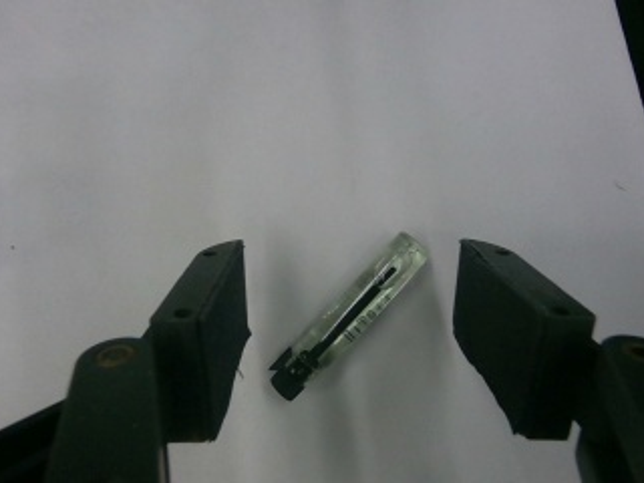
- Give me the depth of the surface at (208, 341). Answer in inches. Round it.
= 3
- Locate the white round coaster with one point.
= not in this picture
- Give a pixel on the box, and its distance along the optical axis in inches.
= can't see any box
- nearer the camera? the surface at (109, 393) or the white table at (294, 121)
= surface at (109, 393)
